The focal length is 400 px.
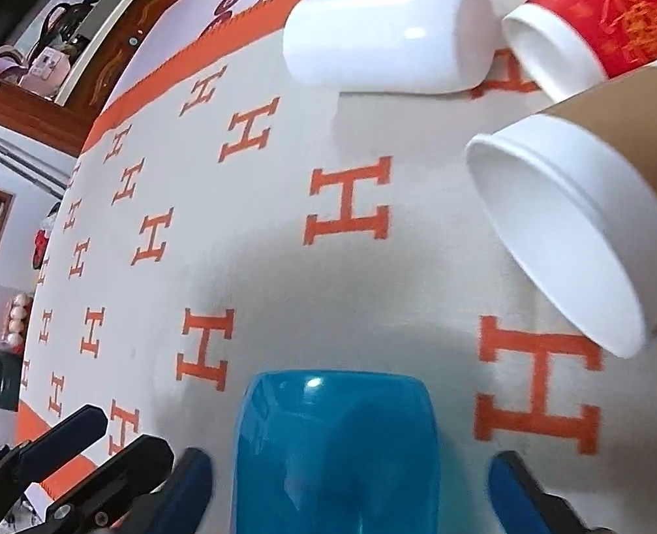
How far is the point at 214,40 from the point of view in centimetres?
39.4

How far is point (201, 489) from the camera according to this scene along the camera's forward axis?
0.096 meters

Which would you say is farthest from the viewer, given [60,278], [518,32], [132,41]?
[132,41]

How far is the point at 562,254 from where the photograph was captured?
0.382ft

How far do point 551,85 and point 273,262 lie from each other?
0.545 ft

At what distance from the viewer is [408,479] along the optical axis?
0.097 metres

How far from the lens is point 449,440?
13.3 cm

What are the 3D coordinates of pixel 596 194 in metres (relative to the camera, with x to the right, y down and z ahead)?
(0.056, -0.018, 0.071)

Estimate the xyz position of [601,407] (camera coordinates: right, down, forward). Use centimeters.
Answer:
(9.3, 4.3, 10.7)

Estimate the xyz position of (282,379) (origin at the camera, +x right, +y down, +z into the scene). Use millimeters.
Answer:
(-14, 33, 114)

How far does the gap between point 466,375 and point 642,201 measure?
9.3 cm

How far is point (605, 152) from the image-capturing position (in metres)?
0.074

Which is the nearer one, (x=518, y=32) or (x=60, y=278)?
(x=518, y=32)

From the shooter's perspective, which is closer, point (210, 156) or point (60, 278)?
point (210, 156)

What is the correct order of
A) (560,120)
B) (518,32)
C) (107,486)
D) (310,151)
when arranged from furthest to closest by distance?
(310,151) → (518,32) → (107,486) → (560,120)

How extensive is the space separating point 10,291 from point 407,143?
164.2cm

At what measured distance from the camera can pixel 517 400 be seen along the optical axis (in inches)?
4.91

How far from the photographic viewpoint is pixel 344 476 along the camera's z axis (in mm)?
94

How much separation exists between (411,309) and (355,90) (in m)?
0.127

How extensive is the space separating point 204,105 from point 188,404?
259 millimetres

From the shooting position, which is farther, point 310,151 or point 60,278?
point 60,278

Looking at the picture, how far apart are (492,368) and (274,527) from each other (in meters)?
0.094

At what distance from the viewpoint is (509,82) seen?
6.76 inches
